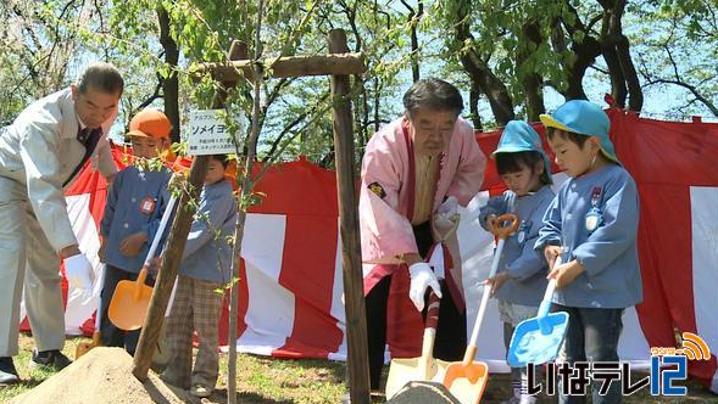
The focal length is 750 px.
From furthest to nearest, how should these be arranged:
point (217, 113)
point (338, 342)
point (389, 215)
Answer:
point (338, 342) > point (389, 215) > point (217, 113)

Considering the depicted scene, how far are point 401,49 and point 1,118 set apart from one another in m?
11.7

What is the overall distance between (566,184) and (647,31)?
609 inches

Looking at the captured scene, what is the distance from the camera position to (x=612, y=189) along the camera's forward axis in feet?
8.94

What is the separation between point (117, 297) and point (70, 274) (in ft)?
1.18

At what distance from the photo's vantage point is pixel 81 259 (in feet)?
10.6

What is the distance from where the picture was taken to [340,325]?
5.04 meters

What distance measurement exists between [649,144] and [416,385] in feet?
7.66

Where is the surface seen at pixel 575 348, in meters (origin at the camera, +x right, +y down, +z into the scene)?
(0.82, 0.56, 2.85)

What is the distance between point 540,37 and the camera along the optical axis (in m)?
5.54

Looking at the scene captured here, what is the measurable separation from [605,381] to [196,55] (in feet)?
6.63

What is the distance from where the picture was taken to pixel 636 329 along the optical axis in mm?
4313

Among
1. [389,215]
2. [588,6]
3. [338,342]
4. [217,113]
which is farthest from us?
[588,6]

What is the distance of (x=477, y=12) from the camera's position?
365cm

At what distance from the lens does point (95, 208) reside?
571cm

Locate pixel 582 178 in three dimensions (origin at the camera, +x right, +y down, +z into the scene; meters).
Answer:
(0.85, -0.09, 2.87)

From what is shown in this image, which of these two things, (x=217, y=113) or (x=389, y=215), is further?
(x=389, y=215)

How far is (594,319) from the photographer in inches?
107

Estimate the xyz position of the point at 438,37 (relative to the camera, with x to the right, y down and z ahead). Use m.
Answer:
(0.32, -0.66, 3.00)

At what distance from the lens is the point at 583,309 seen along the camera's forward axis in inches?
109

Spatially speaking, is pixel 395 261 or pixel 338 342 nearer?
pixel 395 261

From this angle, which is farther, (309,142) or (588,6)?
(588,6)

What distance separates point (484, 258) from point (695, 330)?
1.23 metres
